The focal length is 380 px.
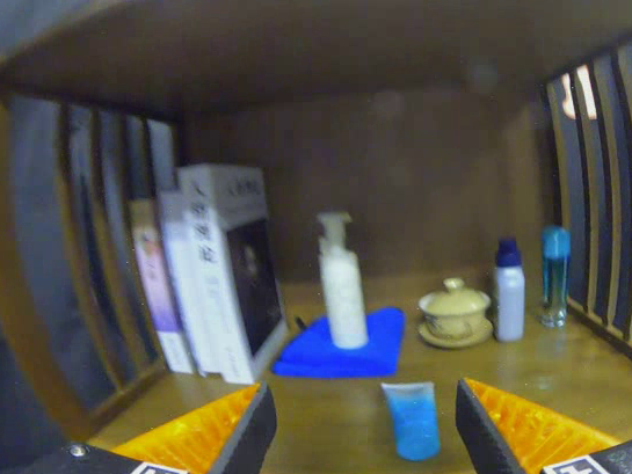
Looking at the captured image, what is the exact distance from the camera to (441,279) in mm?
492

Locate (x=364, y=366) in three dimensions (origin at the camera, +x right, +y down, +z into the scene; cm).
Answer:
(4.7, 15.3, 36.7)

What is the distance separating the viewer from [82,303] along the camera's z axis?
301 millimetres

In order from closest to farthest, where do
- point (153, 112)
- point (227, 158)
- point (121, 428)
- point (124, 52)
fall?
point (124, 52), point (121, 428), point (153, 112), point (227, 158)

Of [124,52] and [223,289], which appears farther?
[223,289]

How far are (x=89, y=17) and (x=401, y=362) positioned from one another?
1.480ft

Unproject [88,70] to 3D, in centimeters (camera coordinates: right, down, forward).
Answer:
(-19.8, -15.7, 24.9)

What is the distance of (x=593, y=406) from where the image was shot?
22.0 centimetres

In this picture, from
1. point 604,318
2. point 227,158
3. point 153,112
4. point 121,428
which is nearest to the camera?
point 121,428

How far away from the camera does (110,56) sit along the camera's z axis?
235 millimetres

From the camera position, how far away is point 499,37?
258mm

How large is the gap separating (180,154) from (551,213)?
1.739 ft

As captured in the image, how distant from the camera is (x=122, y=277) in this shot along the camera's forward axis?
36.2cm

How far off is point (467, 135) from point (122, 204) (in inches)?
16.98

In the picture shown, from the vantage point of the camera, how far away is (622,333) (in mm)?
294

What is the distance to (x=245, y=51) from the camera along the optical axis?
0.922 feet

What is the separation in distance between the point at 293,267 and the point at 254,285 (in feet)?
0.349

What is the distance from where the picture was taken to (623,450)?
5.5 centimetres

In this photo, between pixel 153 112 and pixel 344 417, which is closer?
pixel 344 417

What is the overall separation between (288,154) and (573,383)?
1.492 feet

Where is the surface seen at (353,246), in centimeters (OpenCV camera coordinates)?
(4.9, 1.4, 50.3)

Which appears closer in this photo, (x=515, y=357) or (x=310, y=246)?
(x=515, y=357)

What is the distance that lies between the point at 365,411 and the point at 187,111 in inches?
17.63
